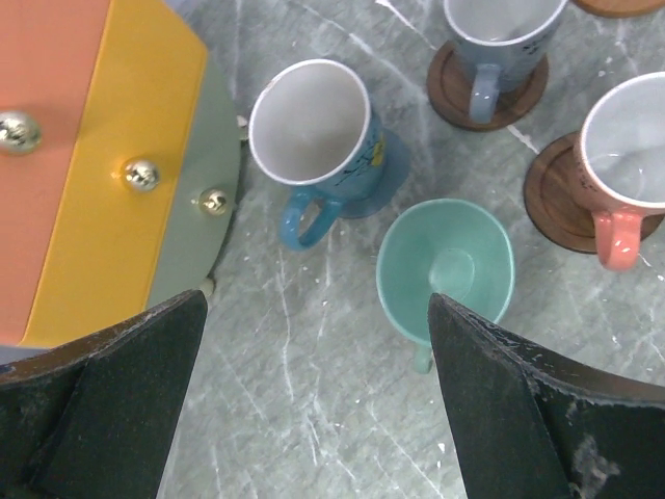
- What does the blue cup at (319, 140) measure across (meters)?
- 0.076 m
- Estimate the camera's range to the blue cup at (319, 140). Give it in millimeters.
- 314 mm
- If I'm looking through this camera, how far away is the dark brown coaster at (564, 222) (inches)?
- 11.3 in
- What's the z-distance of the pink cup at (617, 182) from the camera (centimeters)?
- 27.3 cm
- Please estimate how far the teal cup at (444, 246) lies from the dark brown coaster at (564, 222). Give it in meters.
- 0.085 m
